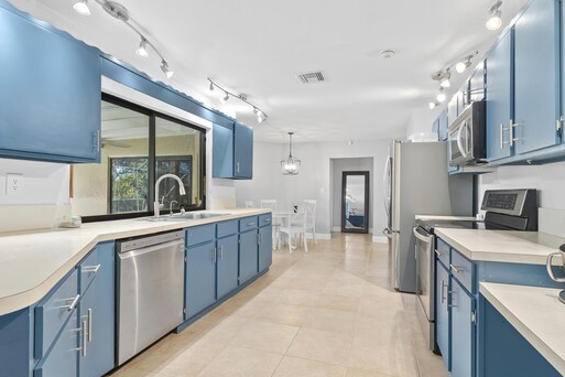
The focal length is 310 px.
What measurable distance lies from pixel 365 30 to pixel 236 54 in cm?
122

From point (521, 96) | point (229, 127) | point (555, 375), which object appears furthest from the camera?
point (229, 127)

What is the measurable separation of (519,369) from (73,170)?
3.02m

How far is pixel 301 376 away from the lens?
196 cm

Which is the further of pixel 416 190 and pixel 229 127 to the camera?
pixel 229 127

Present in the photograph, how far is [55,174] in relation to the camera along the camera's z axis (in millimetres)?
2202

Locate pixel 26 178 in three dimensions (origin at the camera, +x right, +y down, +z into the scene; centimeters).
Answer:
(-165, -6, 203)

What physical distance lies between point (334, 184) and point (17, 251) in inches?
321

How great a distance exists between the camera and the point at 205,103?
420 centimetres

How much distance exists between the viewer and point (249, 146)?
4878 millimetres

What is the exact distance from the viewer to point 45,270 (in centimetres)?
104

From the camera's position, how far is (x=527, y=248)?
1.38 meters

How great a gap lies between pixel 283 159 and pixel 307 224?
206 cm

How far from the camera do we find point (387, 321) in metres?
2.81

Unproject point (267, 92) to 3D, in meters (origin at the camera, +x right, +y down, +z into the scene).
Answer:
(-0.20, -1.29, 4.19)

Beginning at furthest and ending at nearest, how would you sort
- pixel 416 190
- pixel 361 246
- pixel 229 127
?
1. pixel 361 246
2. pixel 229 127
3. pixel 416 190

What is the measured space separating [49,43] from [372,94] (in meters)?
3.50

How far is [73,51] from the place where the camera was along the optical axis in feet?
6.65

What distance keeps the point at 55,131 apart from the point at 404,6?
2.44 metres

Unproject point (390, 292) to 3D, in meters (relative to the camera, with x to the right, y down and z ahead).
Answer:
(1.29, 1.24, 3.62)

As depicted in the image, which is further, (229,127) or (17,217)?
(229,127)

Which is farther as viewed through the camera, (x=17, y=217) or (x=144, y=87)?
(x=144, y=87)

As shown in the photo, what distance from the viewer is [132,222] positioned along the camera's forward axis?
261 centimetres
